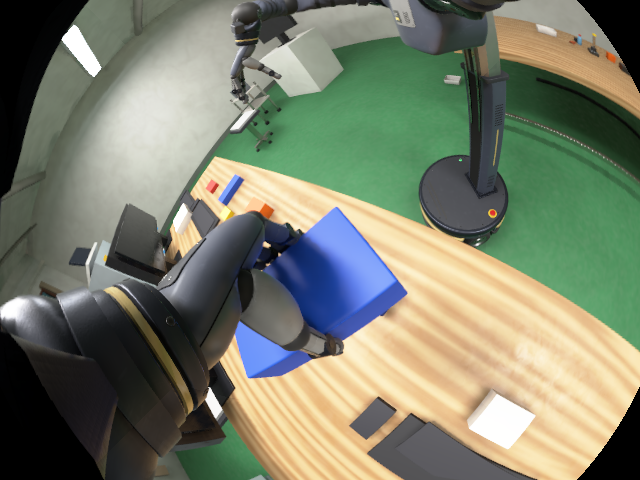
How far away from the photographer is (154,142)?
3.26 meters

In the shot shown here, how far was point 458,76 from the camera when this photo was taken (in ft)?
4.85

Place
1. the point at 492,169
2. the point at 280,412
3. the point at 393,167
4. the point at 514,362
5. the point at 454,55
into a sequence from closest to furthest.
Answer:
the point at 514,362 < the point at 280,412 < the point at 492,169 < the point at 393,167 < the point at 454,55

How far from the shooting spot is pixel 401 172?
58.57 inches

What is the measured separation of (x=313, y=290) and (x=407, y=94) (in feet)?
8.24

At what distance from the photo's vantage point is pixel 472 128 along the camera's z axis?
63.2 cm

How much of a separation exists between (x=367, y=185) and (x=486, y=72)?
1.27 meters

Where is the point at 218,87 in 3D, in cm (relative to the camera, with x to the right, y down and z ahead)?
(-236.6, -355.5, 364.6)

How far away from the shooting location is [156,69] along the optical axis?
245.6 centimetres

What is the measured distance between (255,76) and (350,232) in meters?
5.91

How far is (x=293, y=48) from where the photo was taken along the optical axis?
214.1 centimetres

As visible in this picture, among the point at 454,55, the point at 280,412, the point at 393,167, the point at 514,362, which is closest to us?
the point at 514,362

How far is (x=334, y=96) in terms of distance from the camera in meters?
2.51

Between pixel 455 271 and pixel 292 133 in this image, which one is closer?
pixel 455 271

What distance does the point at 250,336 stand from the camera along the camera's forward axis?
0.586ft

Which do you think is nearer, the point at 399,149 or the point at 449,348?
the point at 449,348

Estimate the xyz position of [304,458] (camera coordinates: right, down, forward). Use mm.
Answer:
(-45, 636, 380)

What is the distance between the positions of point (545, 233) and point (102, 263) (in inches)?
169.39

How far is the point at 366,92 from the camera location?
7.156 feet

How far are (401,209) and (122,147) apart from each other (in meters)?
5.21

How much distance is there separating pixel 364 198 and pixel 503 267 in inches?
50.26

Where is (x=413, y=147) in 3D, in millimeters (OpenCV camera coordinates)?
(769, -761, 1514)

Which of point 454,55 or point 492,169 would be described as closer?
point 492,169
